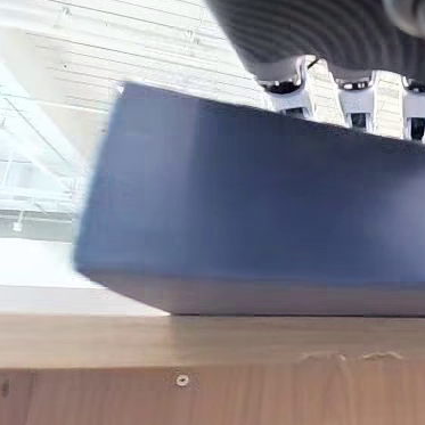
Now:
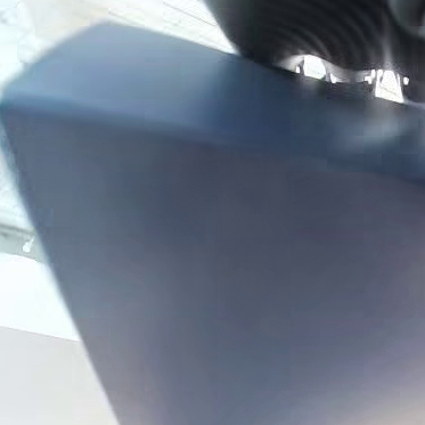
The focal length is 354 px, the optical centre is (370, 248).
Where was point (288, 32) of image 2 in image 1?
on the gripper
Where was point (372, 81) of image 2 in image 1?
on the gripper
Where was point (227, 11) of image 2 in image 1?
on the gripper
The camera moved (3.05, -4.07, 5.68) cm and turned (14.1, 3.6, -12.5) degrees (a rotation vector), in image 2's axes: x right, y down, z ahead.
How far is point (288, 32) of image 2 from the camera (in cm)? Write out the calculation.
Match in image 1: it moves with the camera, so can't triangulate
Depth by eye ≈ 7.7 cm
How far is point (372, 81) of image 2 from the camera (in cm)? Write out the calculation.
Match in image 1: it moves with the camera, so can't triangulate
Depth by eye ≈ 8.9 cm
